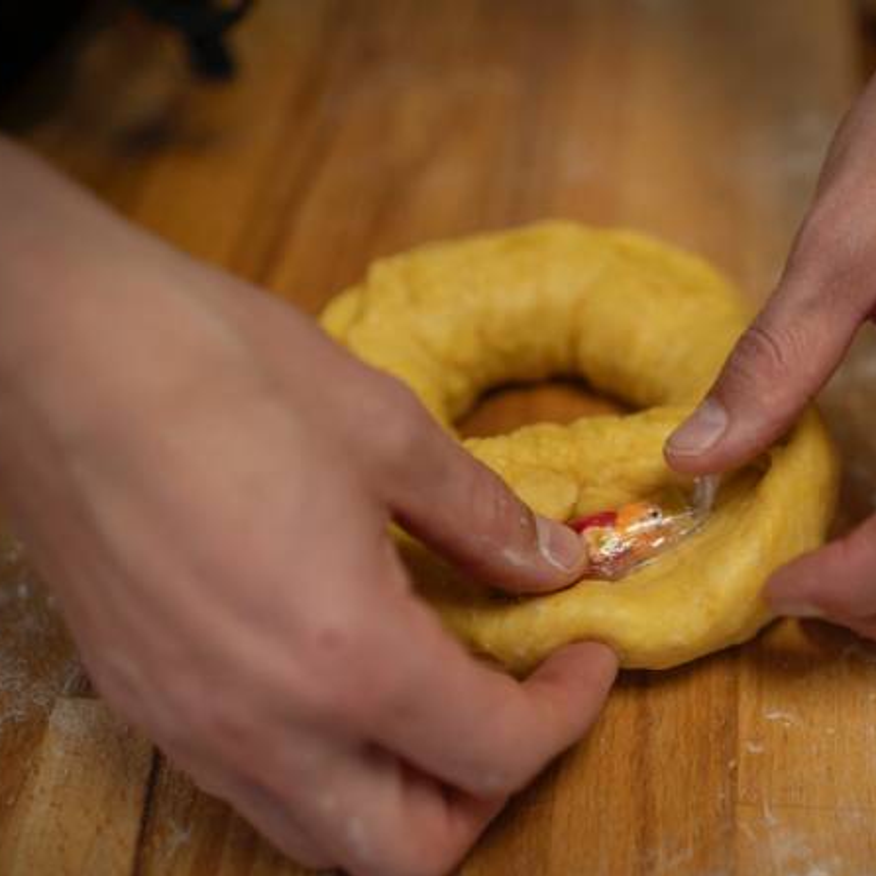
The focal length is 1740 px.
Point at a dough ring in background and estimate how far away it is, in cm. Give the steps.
Location: (594, 458)
Endpoints: (448, 242), (751, 635)
Size in the image = √((751 − 448)² + (635 − 242)²) = 496 px
Actual size ≈ 15.5 cm
Distance = focal length × actual size / size in the image = 1740 × 15.5 / 496 = 54.4 cm
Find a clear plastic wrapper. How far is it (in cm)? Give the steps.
Location: (643, 529)
Endpoints: (588, 554), (715, 493)
Size in the image = √((715 − 588)² + (554 − 493)²) = 141 px
Actual size ≈ 4.1 cm
Distance = focal length × actual size / size in the image = 1740 × 4.1 / 141 = 50.6 cm
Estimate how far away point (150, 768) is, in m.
0.49
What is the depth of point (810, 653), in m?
0.50
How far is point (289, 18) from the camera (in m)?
0.72
